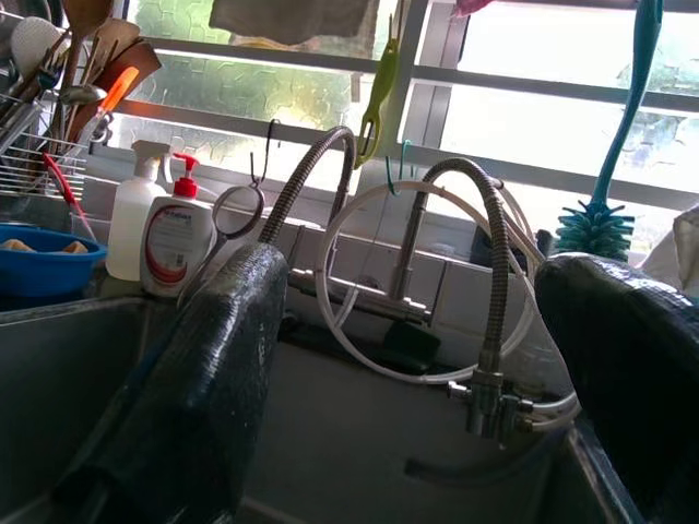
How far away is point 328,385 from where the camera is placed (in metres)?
0.53

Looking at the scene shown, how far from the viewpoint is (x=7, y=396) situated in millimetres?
427

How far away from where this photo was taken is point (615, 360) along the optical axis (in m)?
0.07

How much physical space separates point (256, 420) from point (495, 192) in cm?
37.6

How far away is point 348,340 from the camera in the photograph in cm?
53.8

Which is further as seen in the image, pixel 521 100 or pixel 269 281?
pixel 521 100

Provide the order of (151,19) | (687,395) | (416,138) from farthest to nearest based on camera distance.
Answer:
1. (151,19)
2. (416,138)
3. (687,395)

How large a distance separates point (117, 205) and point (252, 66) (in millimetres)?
306

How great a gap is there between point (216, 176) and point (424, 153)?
293 millimetres

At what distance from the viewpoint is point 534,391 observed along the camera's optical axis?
1.624 feet

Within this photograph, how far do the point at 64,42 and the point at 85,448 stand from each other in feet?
2.33

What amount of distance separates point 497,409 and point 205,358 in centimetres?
34.3

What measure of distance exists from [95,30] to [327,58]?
30.2 cm

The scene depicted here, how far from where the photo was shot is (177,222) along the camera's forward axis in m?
0.58

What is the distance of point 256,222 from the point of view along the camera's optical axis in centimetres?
58.6

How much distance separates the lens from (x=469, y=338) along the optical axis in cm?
53.7

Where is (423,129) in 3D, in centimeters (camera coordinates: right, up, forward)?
(10.9, 18.6, 64.5)

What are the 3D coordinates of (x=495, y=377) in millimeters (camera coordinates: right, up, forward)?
(119, -99, 354)

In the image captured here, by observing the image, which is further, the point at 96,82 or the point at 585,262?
the point at 96,82

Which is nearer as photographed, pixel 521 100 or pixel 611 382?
pixel 611 382

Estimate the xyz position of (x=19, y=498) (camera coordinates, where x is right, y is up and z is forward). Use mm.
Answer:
(-357, -264, 470)

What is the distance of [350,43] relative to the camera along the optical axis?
591 millimetres

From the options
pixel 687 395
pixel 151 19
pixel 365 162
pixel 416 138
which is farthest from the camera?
pixel 151 19
